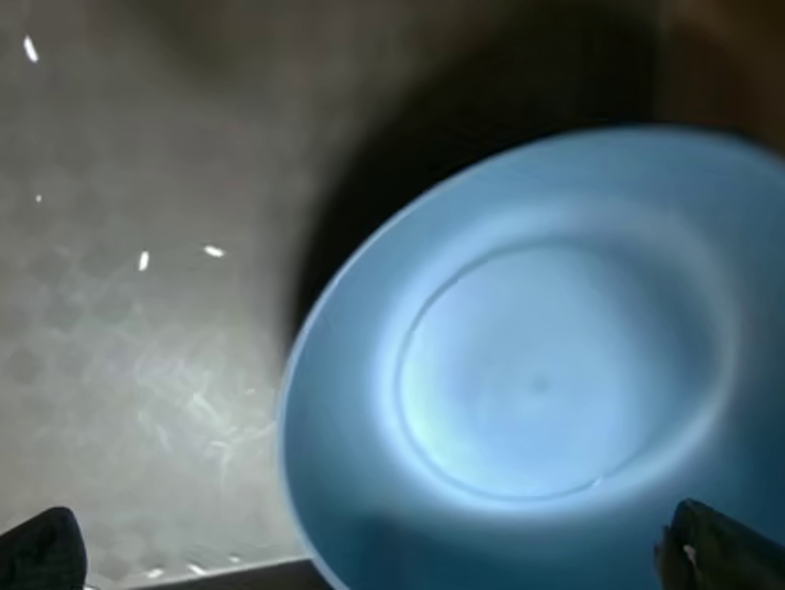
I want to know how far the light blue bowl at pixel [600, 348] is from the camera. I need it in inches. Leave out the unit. 9.8
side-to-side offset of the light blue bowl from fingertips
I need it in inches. 3.8 to the right
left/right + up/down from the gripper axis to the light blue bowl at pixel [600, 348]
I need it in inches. 3.8 to the right, 1.5 down
